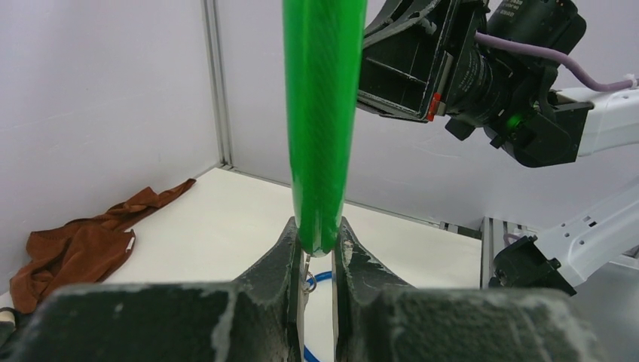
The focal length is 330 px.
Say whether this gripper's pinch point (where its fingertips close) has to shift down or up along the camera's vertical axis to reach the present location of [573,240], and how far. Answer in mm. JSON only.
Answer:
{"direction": "down", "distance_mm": 54}

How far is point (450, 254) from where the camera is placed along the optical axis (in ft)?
2.097

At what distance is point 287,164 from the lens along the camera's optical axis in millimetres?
916

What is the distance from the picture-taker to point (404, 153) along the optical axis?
0.766 metres

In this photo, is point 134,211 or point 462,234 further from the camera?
point 462,234

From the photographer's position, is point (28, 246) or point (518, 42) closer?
point (518, 42)

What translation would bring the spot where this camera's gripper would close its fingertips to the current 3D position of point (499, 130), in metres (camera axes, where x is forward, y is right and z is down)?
(0.163, 0.170, -0.069)

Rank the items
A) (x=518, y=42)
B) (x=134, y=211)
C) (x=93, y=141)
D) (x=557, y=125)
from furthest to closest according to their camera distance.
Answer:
1. (x=134, y=211)
2. (x=93, y=141)
3. (x=557, y=125)
4. (x=518, y=42)

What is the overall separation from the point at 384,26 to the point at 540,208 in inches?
25.81

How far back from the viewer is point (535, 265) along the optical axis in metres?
0.414

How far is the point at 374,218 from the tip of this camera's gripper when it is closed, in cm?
59.9

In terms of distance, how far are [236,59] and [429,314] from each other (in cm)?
89.8

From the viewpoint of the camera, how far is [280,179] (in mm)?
950

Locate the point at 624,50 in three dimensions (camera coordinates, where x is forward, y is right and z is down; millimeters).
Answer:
(539, 500, -219)

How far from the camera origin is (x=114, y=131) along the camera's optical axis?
65.5 cm

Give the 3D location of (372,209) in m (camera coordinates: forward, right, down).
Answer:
(0.834, 0.122, 0.070)

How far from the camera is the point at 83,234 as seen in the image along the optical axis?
592 millimetres

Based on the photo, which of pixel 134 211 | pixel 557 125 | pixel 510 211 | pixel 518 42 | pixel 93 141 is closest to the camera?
pixel 518 42

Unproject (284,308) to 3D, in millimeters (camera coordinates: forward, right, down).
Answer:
(61, -8, 24)

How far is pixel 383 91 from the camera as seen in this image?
0.745ft

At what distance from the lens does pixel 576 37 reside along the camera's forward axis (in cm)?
27.1

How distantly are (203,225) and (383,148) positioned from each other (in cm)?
44.4

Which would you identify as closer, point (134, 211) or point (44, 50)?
point (44, 50)

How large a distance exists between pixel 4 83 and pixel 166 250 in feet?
1.169

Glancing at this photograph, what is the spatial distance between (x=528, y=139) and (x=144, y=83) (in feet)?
2.357

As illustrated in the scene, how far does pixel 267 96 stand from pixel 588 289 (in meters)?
0.792

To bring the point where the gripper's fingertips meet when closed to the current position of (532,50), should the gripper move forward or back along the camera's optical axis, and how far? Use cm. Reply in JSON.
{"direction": "forward", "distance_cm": 10.8}
